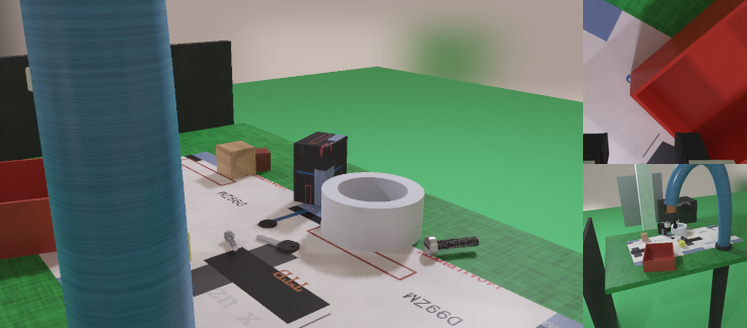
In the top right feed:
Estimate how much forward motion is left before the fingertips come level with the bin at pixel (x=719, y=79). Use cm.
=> It's 13.5 cm.
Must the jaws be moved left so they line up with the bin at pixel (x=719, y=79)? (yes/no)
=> No.
